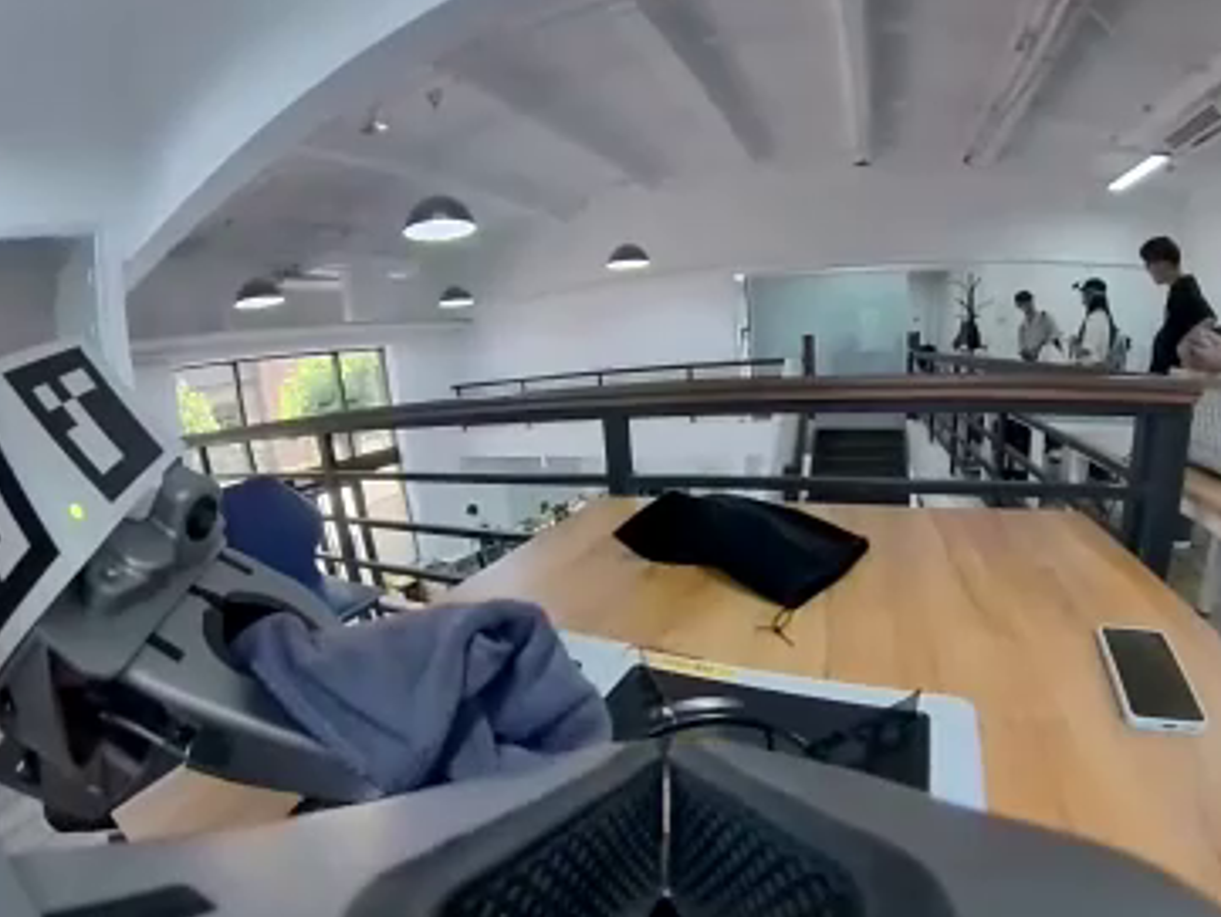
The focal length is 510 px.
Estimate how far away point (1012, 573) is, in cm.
61.4
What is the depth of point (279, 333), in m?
4.587
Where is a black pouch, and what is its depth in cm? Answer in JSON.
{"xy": [735, 543], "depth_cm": 67.9}
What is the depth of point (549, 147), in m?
4.368
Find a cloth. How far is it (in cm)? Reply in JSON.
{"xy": [407, 681], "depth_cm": 13.6}
